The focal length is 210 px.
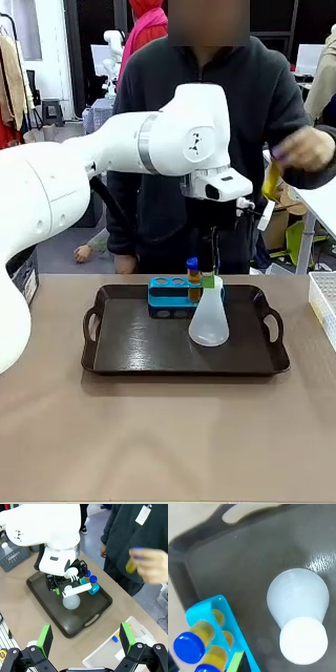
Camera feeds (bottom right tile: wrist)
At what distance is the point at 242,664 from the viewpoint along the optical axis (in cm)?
12.9

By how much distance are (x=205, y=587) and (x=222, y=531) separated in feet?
0.282

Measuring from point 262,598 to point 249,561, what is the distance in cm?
5.5

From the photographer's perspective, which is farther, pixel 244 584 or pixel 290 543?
pixel 244 584

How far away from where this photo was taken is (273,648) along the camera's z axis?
0.309 meters

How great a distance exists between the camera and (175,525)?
0.295 metres

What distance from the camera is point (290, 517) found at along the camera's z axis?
0.859 ft

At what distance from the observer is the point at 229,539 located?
283mm

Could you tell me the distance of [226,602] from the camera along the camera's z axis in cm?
29.4

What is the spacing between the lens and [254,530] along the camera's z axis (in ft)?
0.898

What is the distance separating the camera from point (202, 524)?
26.1 cm

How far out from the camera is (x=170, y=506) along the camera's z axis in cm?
28.9

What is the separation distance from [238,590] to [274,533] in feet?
0.308

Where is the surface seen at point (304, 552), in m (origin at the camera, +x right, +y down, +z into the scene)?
(0.070, -0.049, 0.268)

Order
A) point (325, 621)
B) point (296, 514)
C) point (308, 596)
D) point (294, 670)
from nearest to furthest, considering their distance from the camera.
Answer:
1. point (308, 596)
2. point (296, 514)
3. point (325, 621)
4. point (294, 670)

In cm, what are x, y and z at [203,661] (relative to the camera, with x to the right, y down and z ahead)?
(-5.7, 8.2, 22.2)

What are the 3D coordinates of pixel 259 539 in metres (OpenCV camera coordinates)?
(0.009, -0.066, 0.276)

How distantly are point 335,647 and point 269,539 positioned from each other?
0.191m

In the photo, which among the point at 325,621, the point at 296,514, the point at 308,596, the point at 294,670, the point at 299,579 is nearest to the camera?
the point at 308,596

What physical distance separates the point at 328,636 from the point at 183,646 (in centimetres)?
20.8

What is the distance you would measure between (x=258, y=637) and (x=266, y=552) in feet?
0.421

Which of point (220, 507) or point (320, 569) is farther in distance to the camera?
point (320, 569)

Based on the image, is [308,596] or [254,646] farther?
[254,646]
